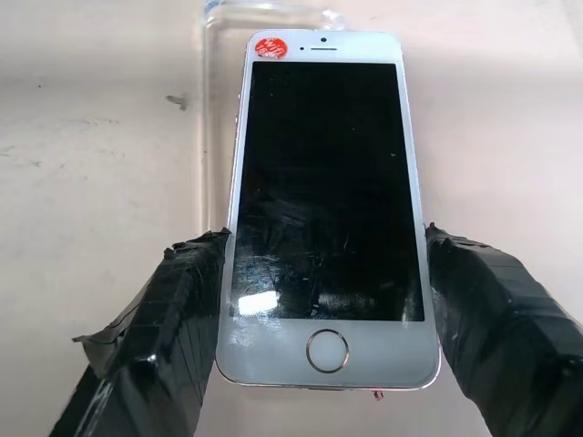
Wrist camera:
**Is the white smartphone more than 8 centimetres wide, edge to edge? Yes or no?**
No

